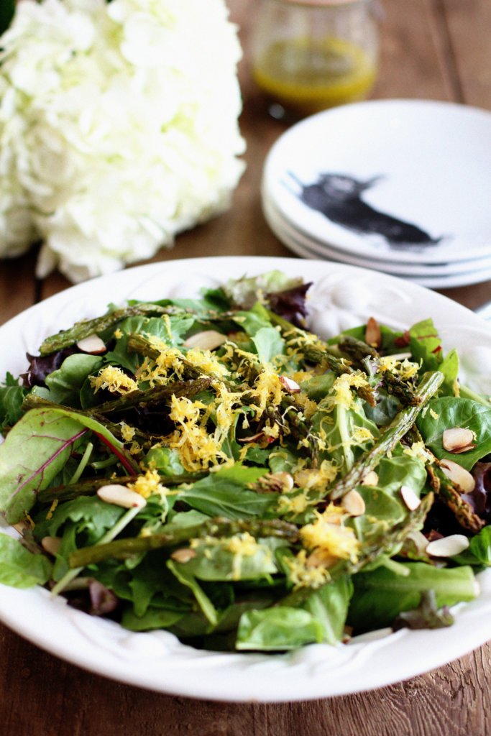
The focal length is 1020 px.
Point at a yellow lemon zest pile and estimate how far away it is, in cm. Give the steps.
Pixel: (113, 380)
Endpoints: (90, 377), (137, 384)
Span in pixels = sqrt((137 - 90)^2 + (384 - 377)^2) = 48 px
True span: about 2.1 cm
Distance = focal length * true span / span in pixels = 1020 * 2.1 / 48 = 44.6 cm
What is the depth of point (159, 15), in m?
0.566
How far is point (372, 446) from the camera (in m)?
0.422
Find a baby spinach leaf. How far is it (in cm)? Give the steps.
Pixel: (405, 591)
Endpoints: (350, 605), (474, 577)
Span in pixels = sqrt((474 - 350)^2 + (605 - 577)^2) = 127 px
True span: about 4.8 cm
Distance = focal length * true span / span in pixels = 1020 * 4.8 / 127 = 38.6 cm
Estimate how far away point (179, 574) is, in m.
0.373
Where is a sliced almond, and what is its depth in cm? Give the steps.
Pixel: (121, 496)
Endpoints: (97, 489), (146, 503)
Span in pixels = sqrt((146 - 97)^2 + (503 - 489)^2) = 51 px
True span: about 2.0 cm
Distance = focal length * true span / span in pixels = 1020 * 2.0 / 51 = 40.0 cm
